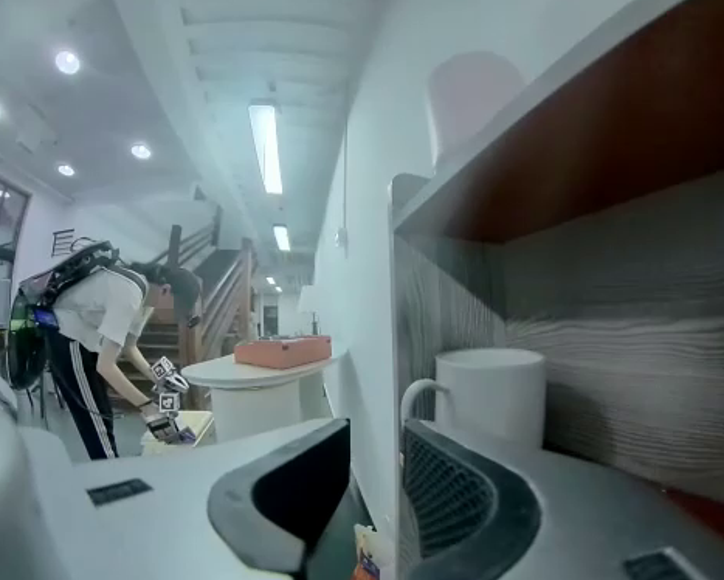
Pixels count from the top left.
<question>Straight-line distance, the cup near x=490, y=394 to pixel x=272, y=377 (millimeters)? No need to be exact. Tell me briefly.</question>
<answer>Around 594 millimetres, point to point.</answer>
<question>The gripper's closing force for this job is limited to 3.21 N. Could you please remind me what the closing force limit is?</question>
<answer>3.21 N</answer>
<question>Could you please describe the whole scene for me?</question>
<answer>A gripper with two dark jaws is in front of a wood-grain shelf unit that holds a white mug. To the left, a person wearing a backpack-like rig and handheld devices with printed markers bends over near a white table with an orange-red box on it. A staircase with wooden railings and bright ceiling lights can be seen in the background.</answer>
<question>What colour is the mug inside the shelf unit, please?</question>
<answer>The mug is white.</answer>
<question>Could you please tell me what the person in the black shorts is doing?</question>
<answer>They're wearing long trousers, and bending over.</answer>
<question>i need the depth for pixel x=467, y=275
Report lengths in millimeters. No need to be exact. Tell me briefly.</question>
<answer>Roughly 224 millimetres from the viewpoint.</answer>
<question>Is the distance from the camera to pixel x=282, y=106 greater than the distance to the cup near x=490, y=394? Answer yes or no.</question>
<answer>yes</answer>
